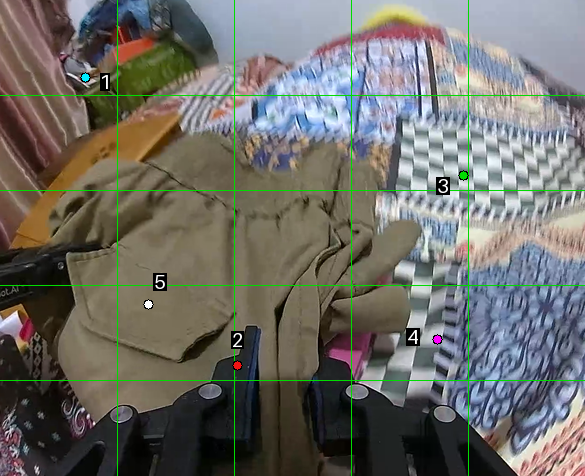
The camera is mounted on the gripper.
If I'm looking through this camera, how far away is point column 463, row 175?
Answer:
8.7 in
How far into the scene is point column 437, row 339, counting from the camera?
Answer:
5.5 in
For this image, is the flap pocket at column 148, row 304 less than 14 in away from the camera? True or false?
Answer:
true
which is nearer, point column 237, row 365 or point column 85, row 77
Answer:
point column 237, row 365
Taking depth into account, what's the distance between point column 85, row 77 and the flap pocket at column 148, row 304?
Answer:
61.6 in
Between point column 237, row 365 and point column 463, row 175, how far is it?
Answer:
9.4 in
